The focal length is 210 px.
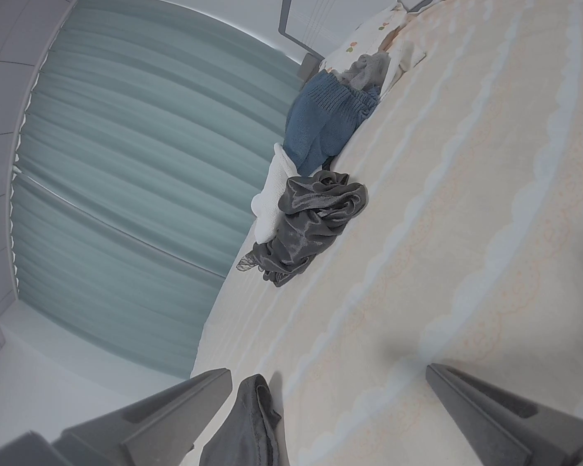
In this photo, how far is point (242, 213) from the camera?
5.391ft

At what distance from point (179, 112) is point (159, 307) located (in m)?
1.633

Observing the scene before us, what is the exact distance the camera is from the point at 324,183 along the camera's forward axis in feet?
0.792

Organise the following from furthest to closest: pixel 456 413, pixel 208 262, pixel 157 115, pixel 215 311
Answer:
pixel 208 262, pixel 157 115, pixel 215 311, pixel 456 413

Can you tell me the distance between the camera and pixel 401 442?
6.6 cm

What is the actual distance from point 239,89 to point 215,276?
1436 mm

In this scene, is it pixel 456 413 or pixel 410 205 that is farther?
pixel 410 205

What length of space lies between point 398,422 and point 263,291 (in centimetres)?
35.8

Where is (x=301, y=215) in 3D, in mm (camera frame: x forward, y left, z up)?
(253, -12, 21)

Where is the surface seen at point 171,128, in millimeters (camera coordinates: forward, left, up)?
(1371, 848, 743)

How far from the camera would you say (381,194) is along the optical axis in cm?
19.9

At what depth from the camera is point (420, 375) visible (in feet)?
0.264

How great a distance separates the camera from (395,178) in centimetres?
18.9

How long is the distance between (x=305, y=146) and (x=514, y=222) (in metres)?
0.317

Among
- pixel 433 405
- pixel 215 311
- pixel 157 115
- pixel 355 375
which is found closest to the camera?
pixel 433 405

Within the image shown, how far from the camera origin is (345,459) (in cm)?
8.5

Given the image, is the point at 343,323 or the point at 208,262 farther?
the point at 208,262

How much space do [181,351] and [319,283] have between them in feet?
8.148

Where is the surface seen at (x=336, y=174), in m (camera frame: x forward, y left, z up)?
(0.277, -0.058, 0.077)

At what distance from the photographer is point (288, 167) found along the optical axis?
1.111 ft

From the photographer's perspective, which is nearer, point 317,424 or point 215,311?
point 317,424

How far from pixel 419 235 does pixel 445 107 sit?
0.144m

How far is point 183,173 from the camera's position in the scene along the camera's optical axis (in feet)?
4.890
